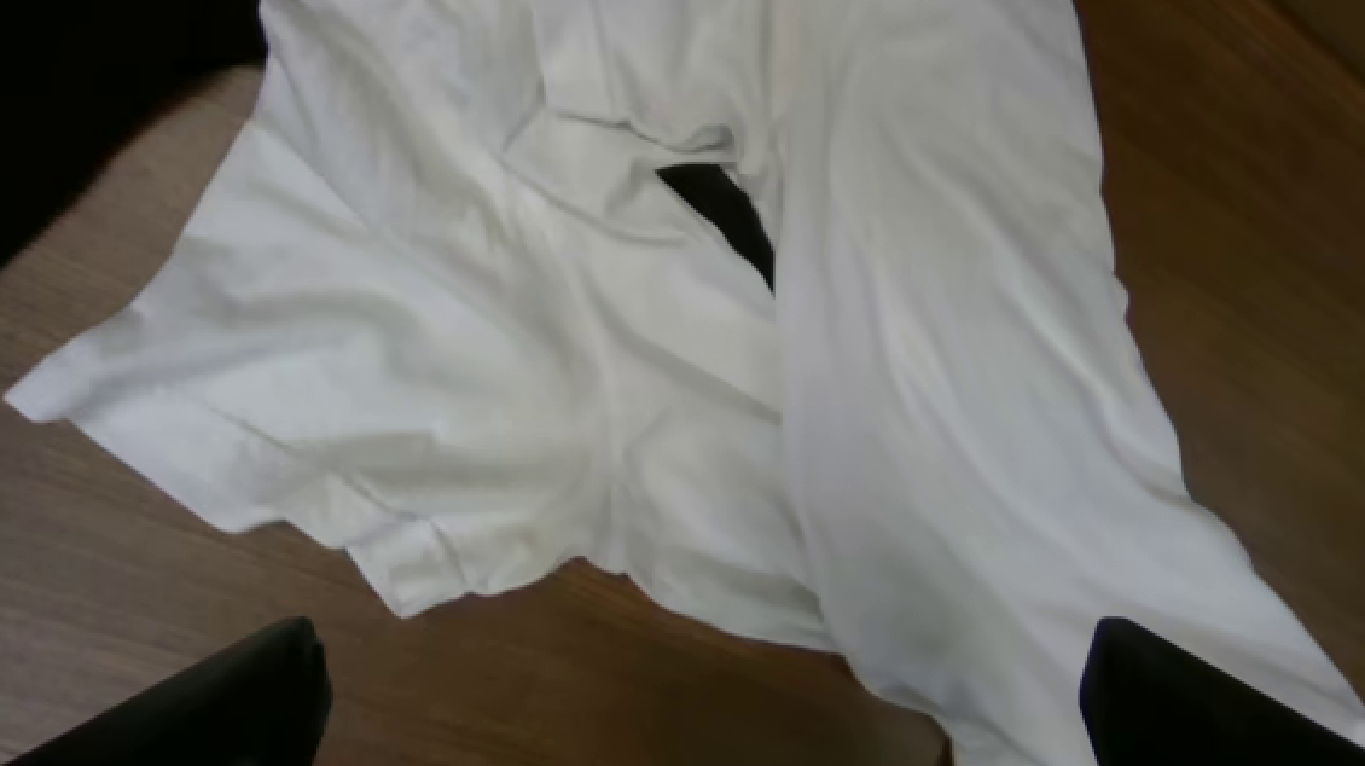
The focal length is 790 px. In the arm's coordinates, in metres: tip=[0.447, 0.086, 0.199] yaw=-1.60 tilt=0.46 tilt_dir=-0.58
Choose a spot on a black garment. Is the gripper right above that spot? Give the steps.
Black garment: pixel (59, 64)
Spot straight below the gripper: (568, 430)
Gap right in the picture: about -0.159 m
Gap up in the picture: about 0.120 m
Picture right, in the arm's axes = (cos(yaw), sin(yaw)) = (cos(-1.60), sin(-1.60)) = (-0.029, -1.000)
Picture up, in the arm's axes = (-sin(yaw), cos(yaw)) = (1.000, -0.029)
Move = gap right * picture right + gap up * picture up = -0.159 * (-0.029, -1.000) + 0.120 * (1.000, -0.029) = (0.125, 0.156) m
New position = tip + move = (0.447, 0.086) + (0.125, 0.156) = (0.572, 0.242) m
Distance to move = sqrt(0.125^2 + 0.156^2) = 0.200 m
Lined up (within 0.02 m)? 0.200 >= 0.02, so no
